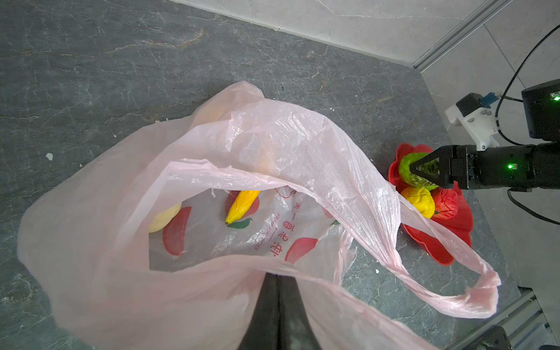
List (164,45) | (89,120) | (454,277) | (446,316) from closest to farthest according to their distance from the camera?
(89,120) < (164,45) < (446,316) < (454,277)

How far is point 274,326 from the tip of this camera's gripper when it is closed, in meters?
0.031

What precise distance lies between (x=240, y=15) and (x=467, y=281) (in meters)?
0.806

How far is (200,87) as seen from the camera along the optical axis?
0.368 meters

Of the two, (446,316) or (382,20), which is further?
(382,20)

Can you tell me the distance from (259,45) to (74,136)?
381 mm

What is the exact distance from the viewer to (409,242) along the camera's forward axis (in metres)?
0.433

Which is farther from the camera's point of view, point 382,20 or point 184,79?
point 382,20

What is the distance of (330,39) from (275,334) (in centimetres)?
67.6

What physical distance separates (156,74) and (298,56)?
327 millimetres

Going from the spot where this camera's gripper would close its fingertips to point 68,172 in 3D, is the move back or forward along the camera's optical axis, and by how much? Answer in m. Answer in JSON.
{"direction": "forward", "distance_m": 0.160}

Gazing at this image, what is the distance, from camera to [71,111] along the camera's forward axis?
10.97 inches

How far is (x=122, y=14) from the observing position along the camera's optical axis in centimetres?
35.8

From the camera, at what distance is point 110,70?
317 mm

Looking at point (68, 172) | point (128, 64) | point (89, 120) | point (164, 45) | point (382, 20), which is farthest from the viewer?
point (382, 20)

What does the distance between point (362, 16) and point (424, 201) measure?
0.488 metres

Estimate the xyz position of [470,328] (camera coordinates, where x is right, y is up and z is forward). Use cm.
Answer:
(40.5, -32.5, 41.7)

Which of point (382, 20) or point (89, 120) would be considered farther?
point (382, 20)

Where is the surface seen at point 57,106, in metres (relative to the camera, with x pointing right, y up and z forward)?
(-0.313, 0.078, 0.275)

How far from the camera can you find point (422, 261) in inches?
16.94

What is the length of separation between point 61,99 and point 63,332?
0.275m

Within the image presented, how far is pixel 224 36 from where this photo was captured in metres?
0.433

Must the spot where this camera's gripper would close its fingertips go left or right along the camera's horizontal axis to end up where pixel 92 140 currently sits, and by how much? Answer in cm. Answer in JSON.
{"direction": "left", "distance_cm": 26.4}

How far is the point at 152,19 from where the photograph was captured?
379 millimetres

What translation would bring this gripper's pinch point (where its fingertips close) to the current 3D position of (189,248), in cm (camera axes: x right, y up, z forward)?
(-12.7, -5.8, 18.1)

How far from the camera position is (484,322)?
438mm

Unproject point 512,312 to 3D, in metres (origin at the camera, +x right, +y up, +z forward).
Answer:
(0.572, -0.339, 0.483)
